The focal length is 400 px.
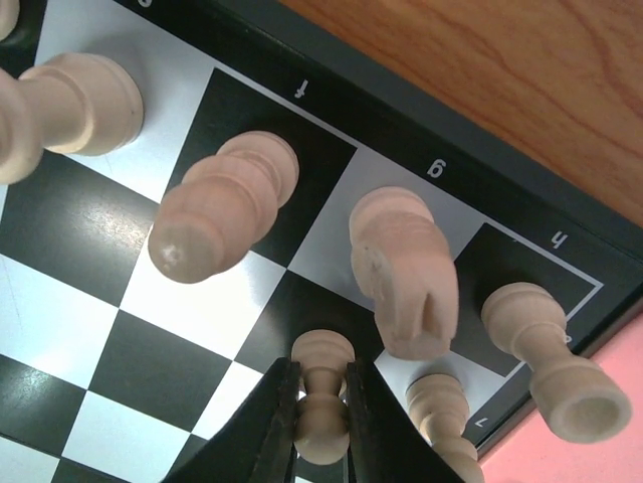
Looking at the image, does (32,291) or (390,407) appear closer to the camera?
(390,407)

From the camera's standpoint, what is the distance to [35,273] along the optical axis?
95 millimetres

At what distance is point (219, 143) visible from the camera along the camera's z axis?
80 mm

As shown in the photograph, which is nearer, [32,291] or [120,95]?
[120,95]

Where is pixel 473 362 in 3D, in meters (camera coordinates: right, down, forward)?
(0.038, 0.031, 0.099)

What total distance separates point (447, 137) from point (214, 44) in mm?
48

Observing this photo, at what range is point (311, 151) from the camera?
3.14 inches

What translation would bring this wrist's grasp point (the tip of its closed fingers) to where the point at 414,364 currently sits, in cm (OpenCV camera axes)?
(2.3, -0.2, 0.5)

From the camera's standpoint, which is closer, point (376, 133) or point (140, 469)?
point (376, 133)

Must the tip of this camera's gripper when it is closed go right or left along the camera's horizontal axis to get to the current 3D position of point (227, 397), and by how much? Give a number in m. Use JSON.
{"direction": "left", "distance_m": 0.027}

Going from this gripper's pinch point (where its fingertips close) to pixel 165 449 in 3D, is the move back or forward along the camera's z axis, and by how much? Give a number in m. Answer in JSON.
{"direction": "forward", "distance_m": 0.022}

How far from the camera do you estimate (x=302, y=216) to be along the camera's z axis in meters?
0.09

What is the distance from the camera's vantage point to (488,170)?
80mm

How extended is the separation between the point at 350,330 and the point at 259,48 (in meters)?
0.07

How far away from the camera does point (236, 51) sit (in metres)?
0.07

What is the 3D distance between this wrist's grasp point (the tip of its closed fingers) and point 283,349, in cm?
1.3

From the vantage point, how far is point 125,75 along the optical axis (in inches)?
2.92

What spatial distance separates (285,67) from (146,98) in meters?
0.03

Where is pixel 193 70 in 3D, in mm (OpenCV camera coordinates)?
(-25, -32, 75)

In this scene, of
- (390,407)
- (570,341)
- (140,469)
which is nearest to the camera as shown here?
(390,407)

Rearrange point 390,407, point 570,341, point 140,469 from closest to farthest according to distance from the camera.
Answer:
point 390,407
point 570,341
point 140,469

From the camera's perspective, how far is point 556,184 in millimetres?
81

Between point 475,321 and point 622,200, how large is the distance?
4.8 centimetres

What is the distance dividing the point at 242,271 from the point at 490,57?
0.07m

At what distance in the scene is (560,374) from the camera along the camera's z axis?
0.07 metres

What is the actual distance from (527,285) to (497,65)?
0.162 ft

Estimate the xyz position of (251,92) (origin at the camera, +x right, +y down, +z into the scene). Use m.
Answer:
(-0.014, -0.029, 0.076)
